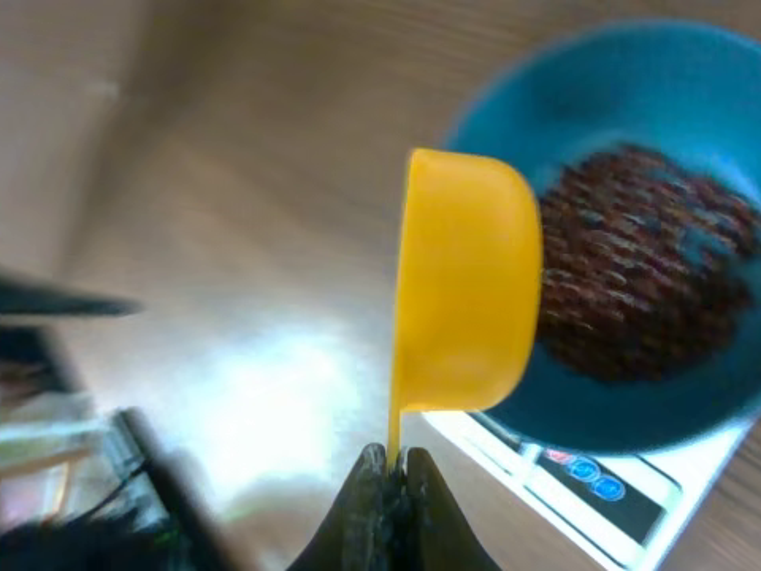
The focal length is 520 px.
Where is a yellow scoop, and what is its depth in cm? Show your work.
Location: (468, 272)
Opposite edges: (458, 409), (479, 157)
Span in pixels = √((479 − 458)² + (409 − 157)²) = 253 px
Real span ≈ 5.2 cm
Distance = focal length × real span / span in pixels = 520 × 5.2 / 253 = 10.7 cm
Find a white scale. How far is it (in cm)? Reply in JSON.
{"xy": [620, 500], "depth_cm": 25.6}
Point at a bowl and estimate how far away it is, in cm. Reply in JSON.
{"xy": [669, 86], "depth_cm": 21.5}
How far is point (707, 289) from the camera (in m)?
0.225
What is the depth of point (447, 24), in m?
0.393
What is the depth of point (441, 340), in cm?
9.7
